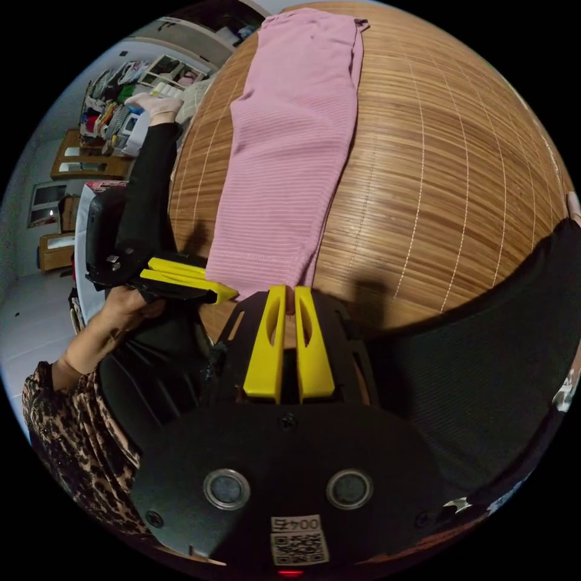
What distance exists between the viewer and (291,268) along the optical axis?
0.19 metres

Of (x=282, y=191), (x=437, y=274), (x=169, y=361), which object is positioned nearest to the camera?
(x=437, y=274)

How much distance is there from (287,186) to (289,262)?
0.298ft

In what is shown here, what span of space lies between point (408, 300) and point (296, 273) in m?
0.13

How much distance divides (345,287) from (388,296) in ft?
0.17

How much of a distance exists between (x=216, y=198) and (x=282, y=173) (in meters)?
0.13

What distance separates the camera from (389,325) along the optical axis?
0.17 metres

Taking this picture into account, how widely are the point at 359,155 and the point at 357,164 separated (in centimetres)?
1.3

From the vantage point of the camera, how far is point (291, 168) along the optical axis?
169mm

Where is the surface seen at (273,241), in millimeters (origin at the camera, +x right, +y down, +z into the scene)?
(-23, -66, 197)

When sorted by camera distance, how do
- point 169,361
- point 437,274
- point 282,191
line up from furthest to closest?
point 169,361 → point 282,191 → point 437,274

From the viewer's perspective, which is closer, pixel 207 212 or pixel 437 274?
pixel 437 274

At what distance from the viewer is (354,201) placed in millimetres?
162

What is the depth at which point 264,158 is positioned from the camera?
0.570 feet

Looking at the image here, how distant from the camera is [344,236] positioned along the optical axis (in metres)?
0.18

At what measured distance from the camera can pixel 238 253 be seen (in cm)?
20.9

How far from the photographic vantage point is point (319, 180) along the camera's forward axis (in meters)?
0.16

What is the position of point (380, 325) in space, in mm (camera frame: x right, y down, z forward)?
(102, 35, 180)

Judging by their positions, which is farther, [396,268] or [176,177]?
[176,177]

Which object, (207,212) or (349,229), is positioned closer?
(349,229)

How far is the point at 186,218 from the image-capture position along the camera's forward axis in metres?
0.28

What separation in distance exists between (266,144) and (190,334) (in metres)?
0.35

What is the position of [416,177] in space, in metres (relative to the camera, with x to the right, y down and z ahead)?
(0.134, -0.128, 0.127)
